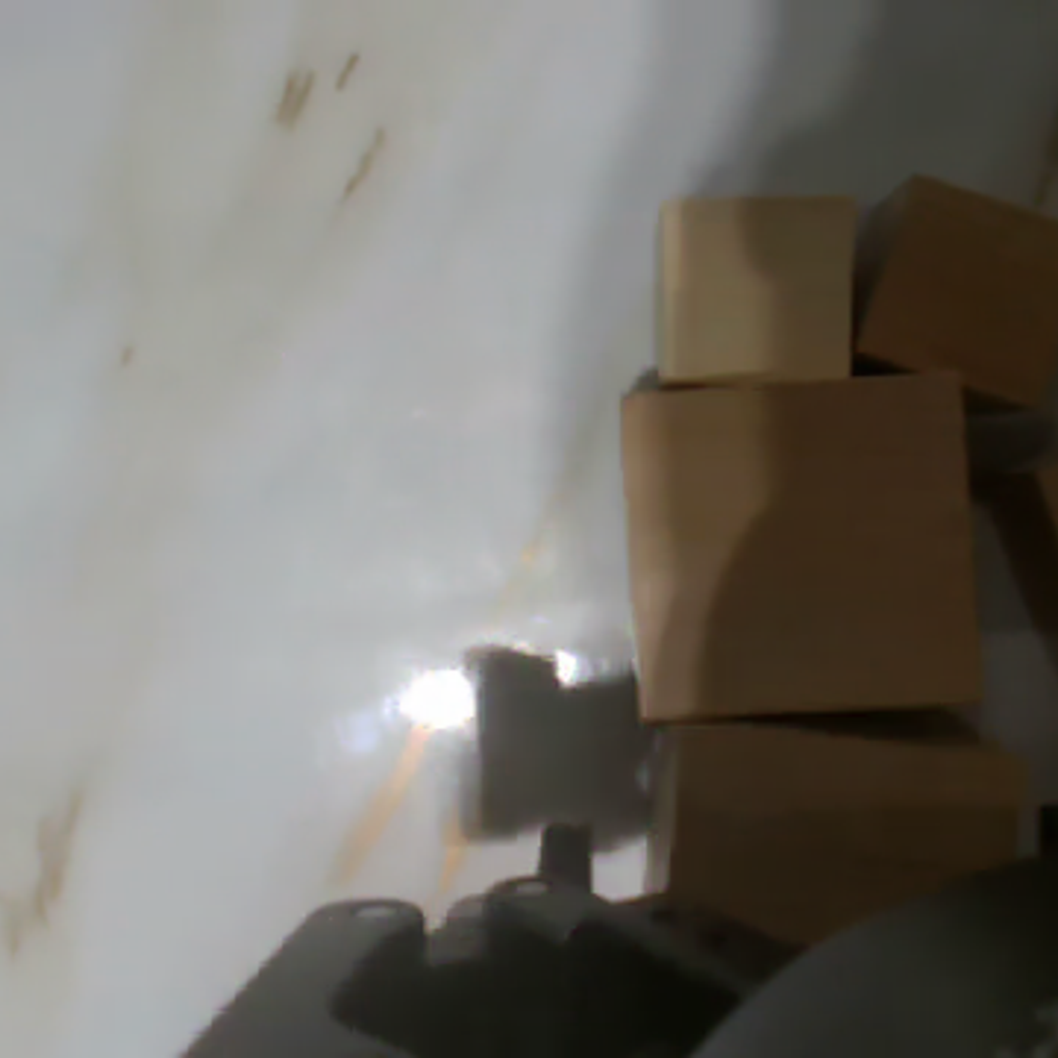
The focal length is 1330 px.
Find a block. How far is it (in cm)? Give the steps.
Pixel: (794, 483)
Endpoints: (629, 559), (972, 536)
Size in pixels = √((972 - 629)² + (559 - 536)²) = 344 px
Physical size ≈ 5.2 cm
Distance = focal length × physical size / size in pixels = 1330 × 5.2 / 344 = 20.1 cm
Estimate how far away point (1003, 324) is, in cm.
21.3
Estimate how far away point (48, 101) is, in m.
0.253
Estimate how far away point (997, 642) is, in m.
0.258
